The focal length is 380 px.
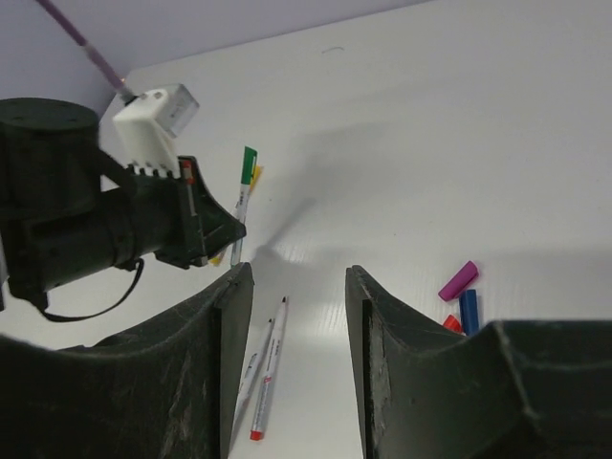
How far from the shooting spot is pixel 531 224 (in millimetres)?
339

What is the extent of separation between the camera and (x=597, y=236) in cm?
31.3

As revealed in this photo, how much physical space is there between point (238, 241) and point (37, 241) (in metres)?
0.210

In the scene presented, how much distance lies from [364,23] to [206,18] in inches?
11.25

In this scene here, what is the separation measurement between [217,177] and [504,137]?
0.366 meters

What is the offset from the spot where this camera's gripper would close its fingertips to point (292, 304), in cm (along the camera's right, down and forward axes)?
(-1.9, 6.4, 24.3)

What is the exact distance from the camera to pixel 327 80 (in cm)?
54.4

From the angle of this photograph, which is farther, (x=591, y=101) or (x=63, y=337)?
(x=63, y=337)

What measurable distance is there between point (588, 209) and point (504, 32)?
263 mm

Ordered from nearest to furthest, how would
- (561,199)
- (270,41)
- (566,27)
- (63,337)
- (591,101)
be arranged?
(561,199) < (591,101) < (566,27) < (63,337) < (270,41)

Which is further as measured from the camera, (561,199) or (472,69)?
(472,69)

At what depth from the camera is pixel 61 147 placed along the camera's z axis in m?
0.215

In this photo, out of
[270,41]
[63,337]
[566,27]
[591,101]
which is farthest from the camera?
[270,41]

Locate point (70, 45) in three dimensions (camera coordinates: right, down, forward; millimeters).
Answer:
(-491, -367, 751)

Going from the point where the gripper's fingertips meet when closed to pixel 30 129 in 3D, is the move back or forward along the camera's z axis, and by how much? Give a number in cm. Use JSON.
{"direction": "forward", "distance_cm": 5.3}

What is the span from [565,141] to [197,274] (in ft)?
1.397

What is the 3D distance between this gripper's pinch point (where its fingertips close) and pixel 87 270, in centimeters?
19.6

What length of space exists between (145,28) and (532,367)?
84.5 cm

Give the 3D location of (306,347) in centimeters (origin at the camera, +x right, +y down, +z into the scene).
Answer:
(-0.7, 11.7, 36.4)

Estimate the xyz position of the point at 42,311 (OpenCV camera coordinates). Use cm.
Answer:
(-19.9, 6.2, 27.3)

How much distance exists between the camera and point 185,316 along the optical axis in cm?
9.0

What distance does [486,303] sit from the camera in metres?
0.321

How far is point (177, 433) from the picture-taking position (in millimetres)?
72

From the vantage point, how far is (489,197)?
366 millimetres

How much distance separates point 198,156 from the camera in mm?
574

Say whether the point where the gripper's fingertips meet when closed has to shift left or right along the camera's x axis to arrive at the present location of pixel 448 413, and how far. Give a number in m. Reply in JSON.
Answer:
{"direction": "right", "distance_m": 0.021}

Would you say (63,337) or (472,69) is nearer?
(472,69)
